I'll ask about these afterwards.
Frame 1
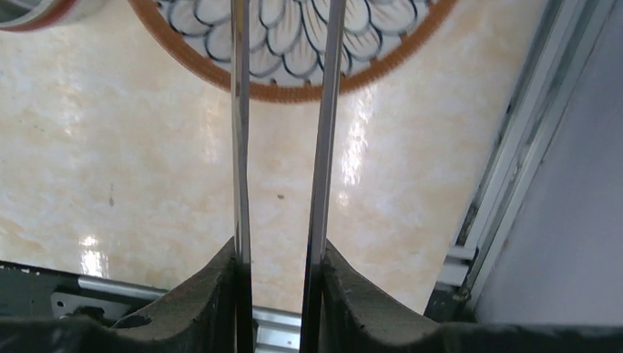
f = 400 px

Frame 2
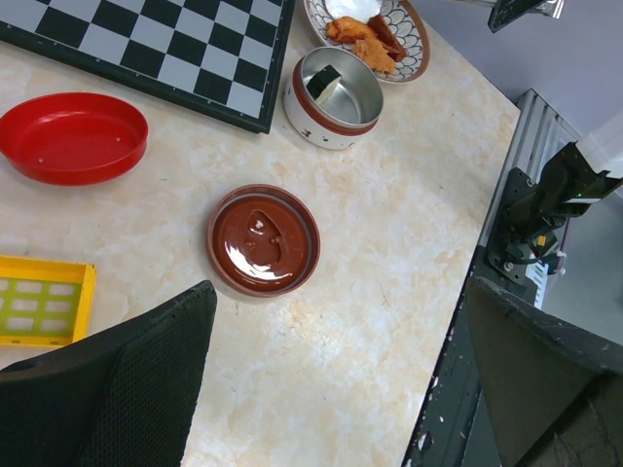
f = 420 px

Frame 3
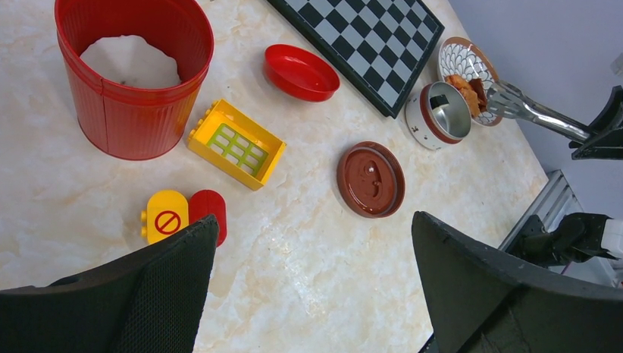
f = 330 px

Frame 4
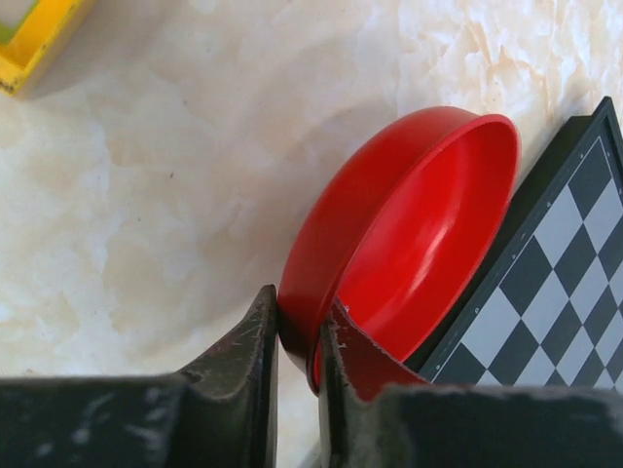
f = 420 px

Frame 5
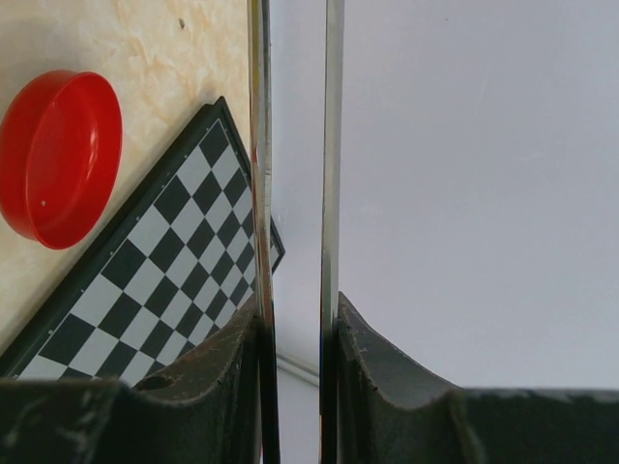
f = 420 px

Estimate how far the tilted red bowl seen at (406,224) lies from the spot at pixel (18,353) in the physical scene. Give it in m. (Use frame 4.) 0.147
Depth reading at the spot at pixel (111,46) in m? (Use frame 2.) 0.426
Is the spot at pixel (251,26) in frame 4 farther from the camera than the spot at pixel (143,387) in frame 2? yes
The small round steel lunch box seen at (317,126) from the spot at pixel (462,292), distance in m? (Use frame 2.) 0.280
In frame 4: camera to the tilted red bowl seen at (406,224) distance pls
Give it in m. 0.179
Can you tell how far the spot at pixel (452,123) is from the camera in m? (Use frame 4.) 0.115
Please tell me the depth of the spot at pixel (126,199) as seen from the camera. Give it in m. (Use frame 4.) 0.136
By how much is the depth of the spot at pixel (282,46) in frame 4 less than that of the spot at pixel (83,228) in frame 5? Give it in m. 0.142
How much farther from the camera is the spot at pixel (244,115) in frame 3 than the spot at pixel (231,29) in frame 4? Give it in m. 0.257
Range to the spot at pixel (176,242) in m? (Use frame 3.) 0.106
